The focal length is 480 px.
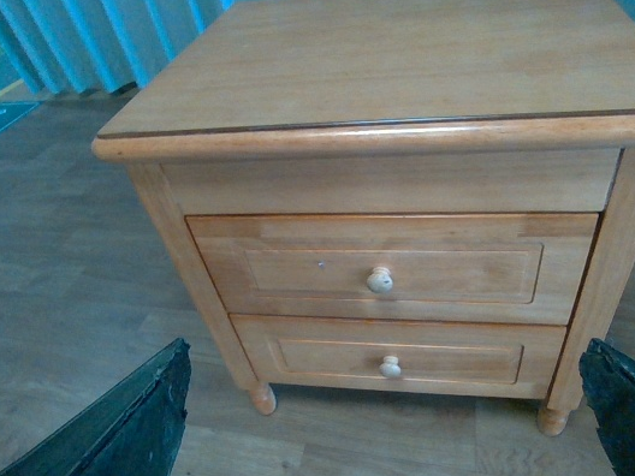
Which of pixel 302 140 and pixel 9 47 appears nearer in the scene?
pixel 302 140

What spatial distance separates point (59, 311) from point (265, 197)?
76.8 centimetres

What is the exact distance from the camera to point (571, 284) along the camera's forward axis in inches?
17.06

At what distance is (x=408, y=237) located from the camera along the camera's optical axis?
1.418ft

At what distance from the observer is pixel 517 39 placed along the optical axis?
1.446 feet

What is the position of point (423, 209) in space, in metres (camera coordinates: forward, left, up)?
(0.409, -0.092, 0.024)

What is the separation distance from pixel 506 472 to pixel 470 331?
0.820ft

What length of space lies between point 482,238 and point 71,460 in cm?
39.5

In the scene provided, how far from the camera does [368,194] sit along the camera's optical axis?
0.41m

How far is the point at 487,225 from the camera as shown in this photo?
40.6 centimetres

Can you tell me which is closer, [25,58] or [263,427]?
[263,427]

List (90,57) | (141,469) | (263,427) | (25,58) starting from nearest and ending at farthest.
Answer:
(141,469) < (263,427) < (90,57) < (25,58)

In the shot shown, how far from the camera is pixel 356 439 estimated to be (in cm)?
68.3

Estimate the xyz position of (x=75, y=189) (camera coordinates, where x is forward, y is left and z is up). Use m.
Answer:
(1.380, 0.686, 0.138)

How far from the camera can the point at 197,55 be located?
1.773 ft

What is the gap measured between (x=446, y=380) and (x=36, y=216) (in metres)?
1.19

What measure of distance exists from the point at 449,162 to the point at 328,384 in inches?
14.66

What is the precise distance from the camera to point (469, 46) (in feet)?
1.46

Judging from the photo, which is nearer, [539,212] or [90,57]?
[539,212]

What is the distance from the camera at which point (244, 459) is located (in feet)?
2.27

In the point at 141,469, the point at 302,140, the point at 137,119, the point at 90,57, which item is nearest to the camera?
the point at 141,469

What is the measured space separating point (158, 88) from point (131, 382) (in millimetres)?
449

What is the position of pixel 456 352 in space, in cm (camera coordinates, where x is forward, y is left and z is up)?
(53.5, -15.8, -13.0)
